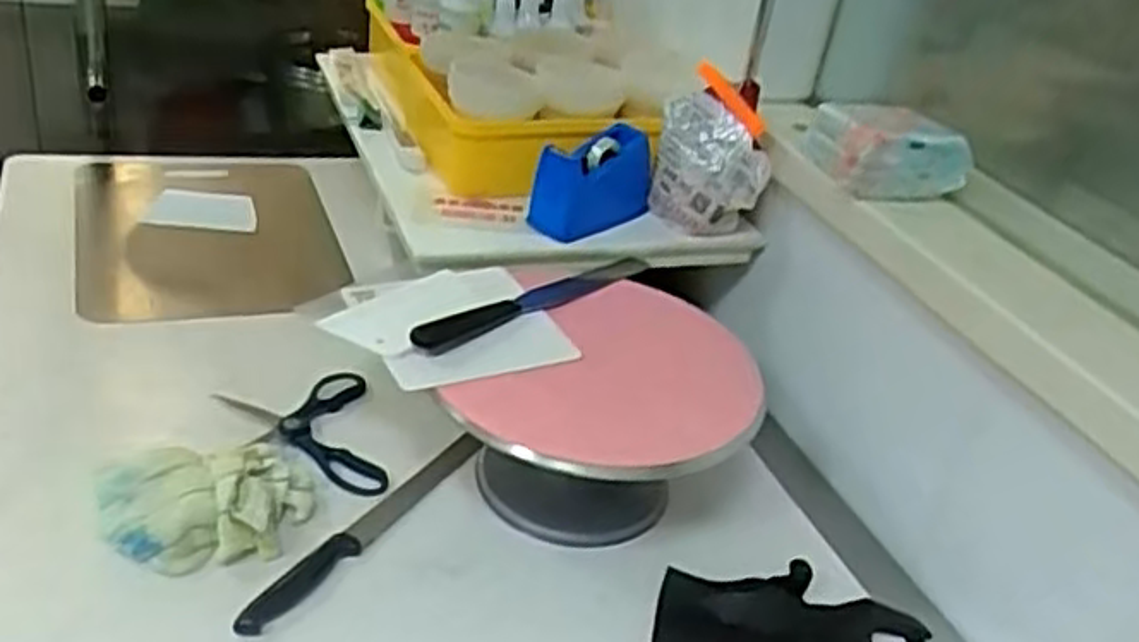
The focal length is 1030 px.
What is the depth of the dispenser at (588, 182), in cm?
107.8
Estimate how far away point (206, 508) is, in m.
0.823
